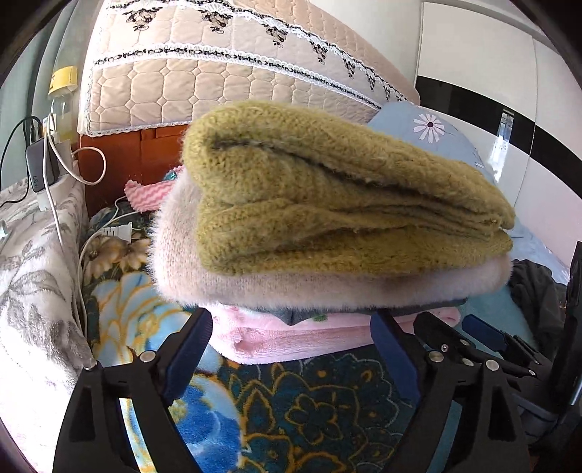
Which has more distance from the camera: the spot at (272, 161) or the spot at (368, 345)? spot at (368, 345)
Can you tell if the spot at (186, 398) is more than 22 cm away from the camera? no
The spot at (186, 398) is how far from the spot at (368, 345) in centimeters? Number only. 16.0
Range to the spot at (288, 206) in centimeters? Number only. 7.8
